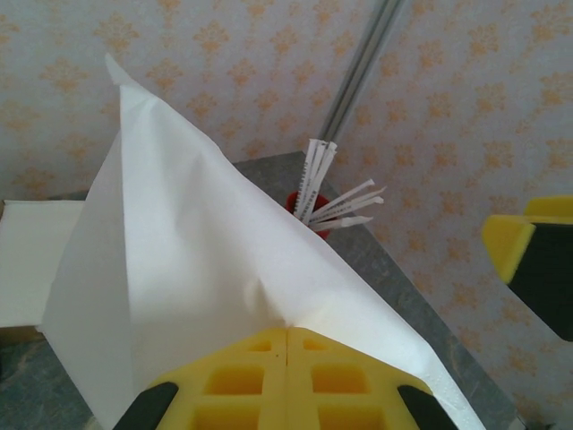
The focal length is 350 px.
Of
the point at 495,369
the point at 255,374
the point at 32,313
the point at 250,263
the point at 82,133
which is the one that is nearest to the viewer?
the point at 255,374

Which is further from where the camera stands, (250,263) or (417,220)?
(417,220)

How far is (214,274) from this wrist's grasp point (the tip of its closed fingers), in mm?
33

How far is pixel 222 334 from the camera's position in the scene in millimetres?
108

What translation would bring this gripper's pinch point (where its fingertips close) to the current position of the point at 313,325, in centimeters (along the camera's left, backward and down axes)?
(-0.8, -0.5, -0.4)

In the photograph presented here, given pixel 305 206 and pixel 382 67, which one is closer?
pixel 305 206

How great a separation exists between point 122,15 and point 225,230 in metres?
0.498

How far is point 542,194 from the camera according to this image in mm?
547

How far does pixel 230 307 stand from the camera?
0.108 metres

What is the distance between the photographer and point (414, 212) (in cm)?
75.3

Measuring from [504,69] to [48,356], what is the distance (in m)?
0.783

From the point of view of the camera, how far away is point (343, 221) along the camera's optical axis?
564mm

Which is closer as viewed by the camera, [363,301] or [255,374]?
[255,374]

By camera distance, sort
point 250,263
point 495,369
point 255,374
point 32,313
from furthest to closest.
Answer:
point 495,369
point 32,313
point 250,263
point 255,374

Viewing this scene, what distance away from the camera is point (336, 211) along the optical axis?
62.0cm

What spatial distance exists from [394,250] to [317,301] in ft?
2.515

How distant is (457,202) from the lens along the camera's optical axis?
0.665m

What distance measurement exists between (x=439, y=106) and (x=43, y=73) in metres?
0.643

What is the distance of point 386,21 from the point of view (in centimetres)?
68.1

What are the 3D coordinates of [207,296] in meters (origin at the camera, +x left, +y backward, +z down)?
(0.024, -0.112, 0.026)

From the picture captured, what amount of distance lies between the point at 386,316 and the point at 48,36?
544 millimetres

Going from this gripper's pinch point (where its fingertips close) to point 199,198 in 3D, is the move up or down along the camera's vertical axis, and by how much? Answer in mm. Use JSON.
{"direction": "up", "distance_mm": 40}

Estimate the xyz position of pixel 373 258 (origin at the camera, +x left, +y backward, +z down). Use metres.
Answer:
(-0.194, -0.744, 0.090)

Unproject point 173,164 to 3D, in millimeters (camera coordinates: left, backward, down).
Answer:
(37, -119, -17)

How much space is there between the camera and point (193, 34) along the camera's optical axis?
543mm

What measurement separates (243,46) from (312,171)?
24.5 cm

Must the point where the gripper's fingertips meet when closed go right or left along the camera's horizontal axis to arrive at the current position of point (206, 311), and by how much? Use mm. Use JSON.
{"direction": "left", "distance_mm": 25}
